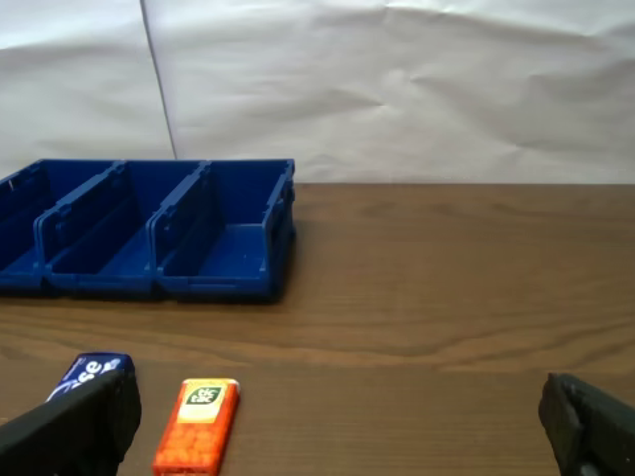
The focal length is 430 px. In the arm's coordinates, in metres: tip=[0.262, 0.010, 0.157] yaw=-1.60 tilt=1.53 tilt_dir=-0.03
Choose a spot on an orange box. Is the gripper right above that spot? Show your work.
Orange box: at (192, 447)
Going straight down, the gripper lands: below the image
Error right in the image ≈ -0.094 m
Error up in the image ≈ 0.082 m
Image right, in the arm's axes = (cos(yaw), sin(yaw)) = (cos(-1.60), sin(-1.60)) = (-0.029, -1.000)
Image up, in the arm's axes = (-sin(yaw), cos(yaw)) = (1.000, -0.029)
Move = error right × image right + error up × image up = -0.094 × (-0.029, -1.000) + 0.082 × (1.000, -0.029) = (0.085, 0.092) m
Goal = tip + move = (0.262, 0.010) + (0.085, 0.092) = (0.347, 0.102) m
Length of the move = √(0.085² + 0.092²) = 0.125 m
Lined up (within 0.02 m)? 0.125 ≥ 0.02, so no
